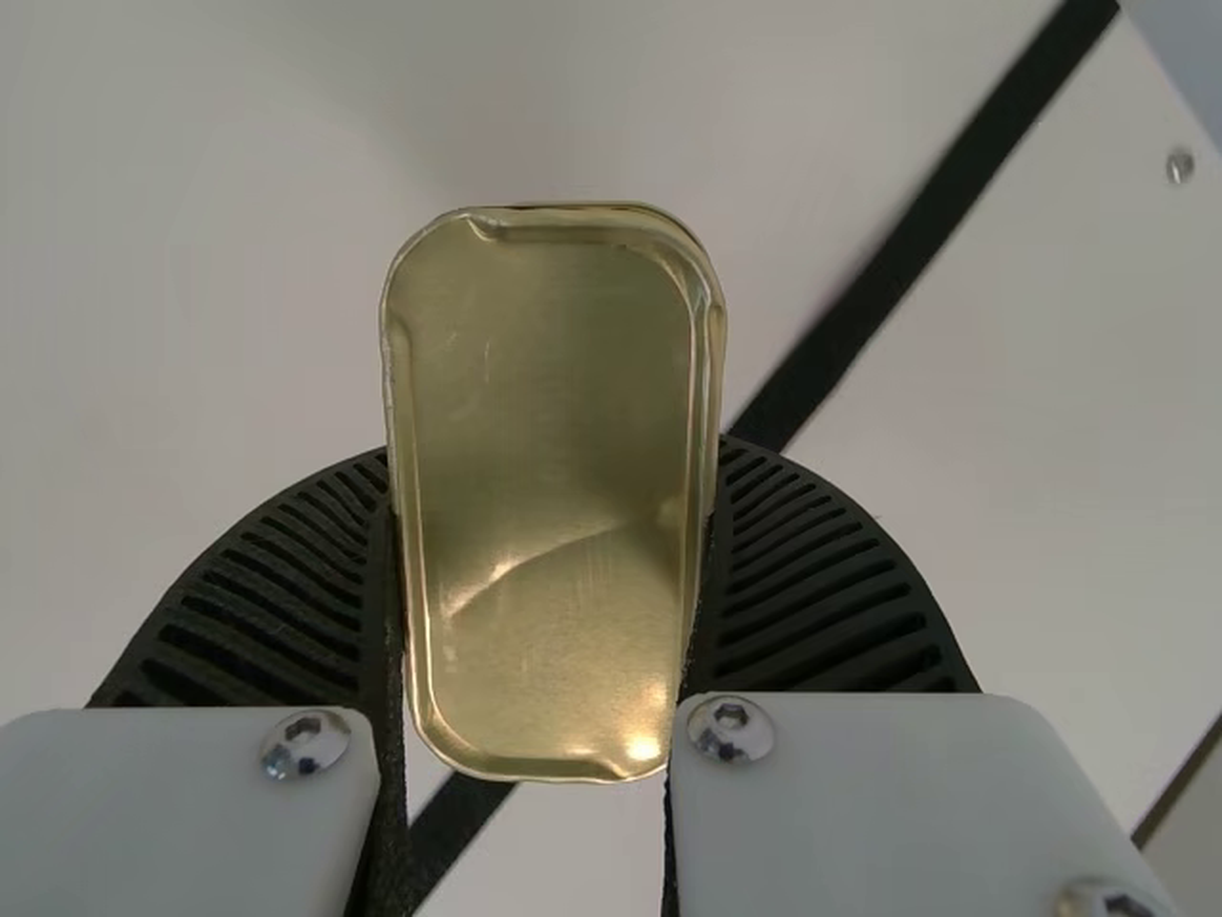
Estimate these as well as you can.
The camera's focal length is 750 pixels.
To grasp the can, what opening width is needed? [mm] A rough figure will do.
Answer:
45
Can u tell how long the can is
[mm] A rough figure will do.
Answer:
83
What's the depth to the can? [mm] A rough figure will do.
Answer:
100
